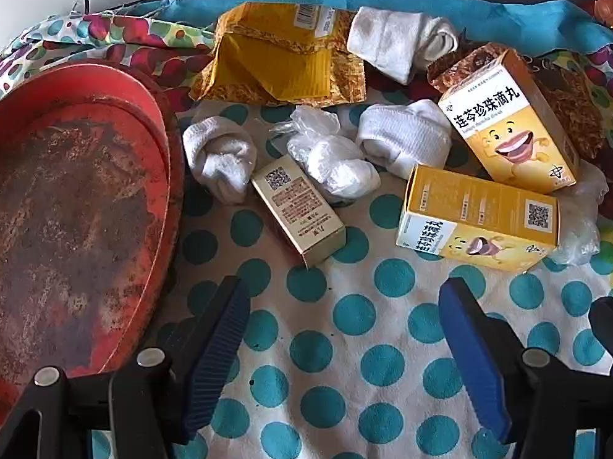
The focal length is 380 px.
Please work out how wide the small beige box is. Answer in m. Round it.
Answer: Approx. 0.03 metres
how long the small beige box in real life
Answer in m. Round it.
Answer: Approx. 0.07 metres
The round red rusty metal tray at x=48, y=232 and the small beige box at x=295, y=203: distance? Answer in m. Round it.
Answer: Approx. 0.21 metres
